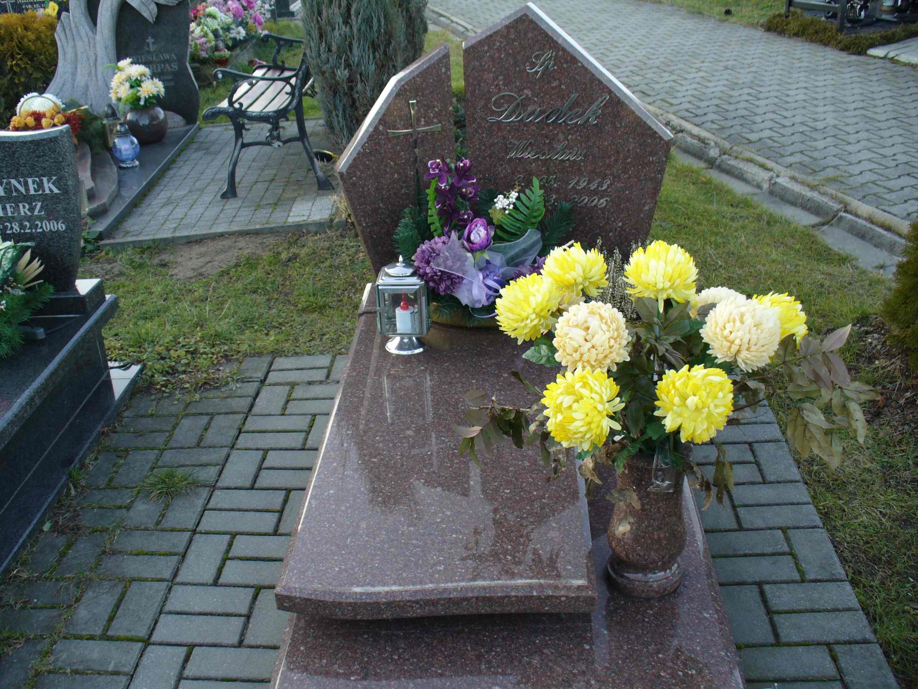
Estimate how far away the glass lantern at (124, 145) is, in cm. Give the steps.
Edges: (126, 124), (122, 168)
True size ≈ 25.1 cm
Size in the image = √((126 − 122)² + (168 − 124)²) = 44 px
Focal length ≈ 980 px
Distance from the camera = focal length × true size ÷ size in the image = 980 × 25.1 ÷ 44 = 559.0 cm
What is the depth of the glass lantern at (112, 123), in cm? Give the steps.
Edges: (109, 103), (109, 148)
True size ≈ 27.4 cm
Size in the image = 148 − 103 = 45 px
Distance from the camera = focal length × true size ÷ size in the image = 980 × 27.4 ÷ 45 = 596.7 cm
